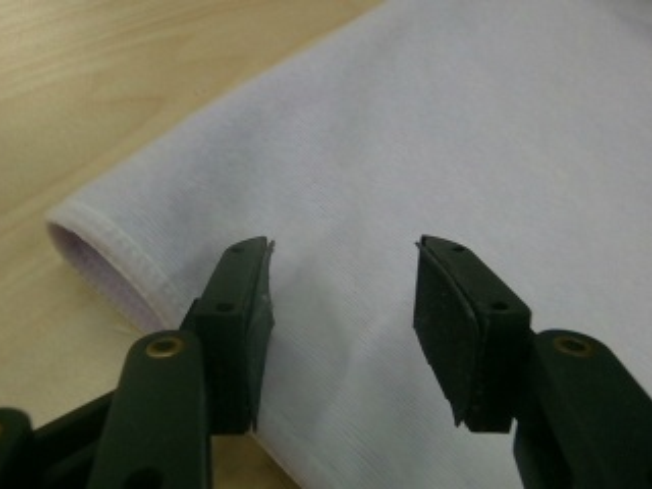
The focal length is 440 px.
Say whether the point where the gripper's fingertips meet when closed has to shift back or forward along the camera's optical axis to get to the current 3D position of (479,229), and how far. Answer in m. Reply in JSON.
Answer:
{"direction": "forward", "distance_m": 0.057}

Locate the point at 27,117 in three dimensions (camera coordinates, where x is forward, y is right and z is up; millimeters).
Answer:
(138, -97, 42)

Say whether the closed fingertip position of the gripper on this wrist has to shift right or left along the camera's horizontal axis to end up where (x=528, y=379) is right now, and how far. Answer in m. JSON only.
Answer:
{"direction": "right", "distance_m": 0.029}

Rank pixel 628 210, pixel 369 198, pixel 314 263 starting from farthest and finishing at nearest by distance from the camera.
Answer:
1. pixel 628 210
2. pixel 369 198
3. pixel 314 263

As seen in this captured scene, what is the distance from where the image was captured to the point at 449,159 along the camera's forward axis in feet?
0.602

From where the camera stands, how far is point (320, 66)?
0.177 m

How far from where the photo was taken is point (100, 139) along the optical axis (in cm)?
14.2

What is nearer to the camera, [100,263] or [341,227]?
[100,263]

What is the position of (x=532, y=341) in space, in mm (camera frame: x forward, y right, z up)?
(73, 33, -16)

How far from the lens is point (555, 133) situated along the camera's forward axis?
215mm

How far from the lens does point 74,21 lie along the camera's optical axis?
163mm

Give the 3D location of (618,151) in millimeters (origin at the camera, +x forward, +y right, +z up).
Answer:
(222, 142, 45)

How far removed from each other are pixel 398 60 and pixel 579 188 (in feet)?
0.323

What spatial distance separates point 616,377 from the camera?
0.065 meters

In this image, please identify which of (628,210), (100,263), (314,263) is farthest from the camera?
(628,210)

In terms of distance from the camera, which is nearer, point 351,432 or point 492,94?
point 351,432

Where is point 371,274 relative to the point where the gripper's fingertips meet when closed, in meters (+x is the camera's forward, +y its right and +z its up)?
(0.019, 0.010, -0.001)

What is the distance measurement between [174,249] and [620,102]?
251 mm

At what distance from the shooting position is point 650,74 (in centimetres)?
26.8

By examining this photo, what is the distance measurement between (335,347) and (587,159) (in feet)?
0.552

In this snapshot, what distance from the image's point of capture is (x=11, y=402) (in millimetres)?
101

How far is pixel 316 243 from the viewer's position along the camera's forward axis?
132 mm

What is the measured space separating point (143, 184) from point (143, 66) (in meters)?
0.076

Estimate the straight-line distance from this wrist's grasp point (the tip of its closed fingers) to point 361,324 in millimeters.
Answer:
17

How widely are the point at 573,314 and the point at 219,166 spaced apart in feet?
0.449

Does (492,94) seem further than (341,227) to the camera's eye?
Yes

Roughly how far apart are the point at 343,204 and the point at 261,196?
0.094ft
